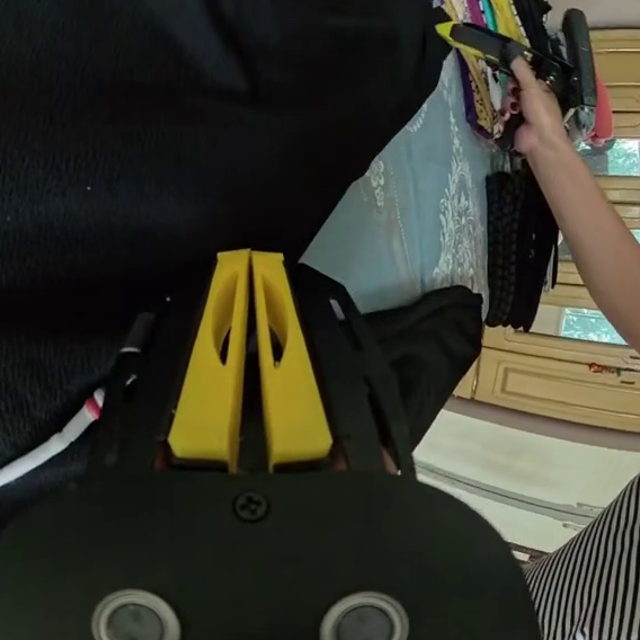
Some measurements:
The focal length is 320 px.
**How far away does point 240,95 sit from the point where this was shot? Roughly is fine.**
19 cm

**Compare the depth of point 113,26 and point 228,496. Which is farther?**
point 113,26

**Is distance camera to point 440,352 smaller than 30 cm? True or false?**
false

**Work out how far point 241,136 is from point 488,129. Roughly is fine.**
85 cm

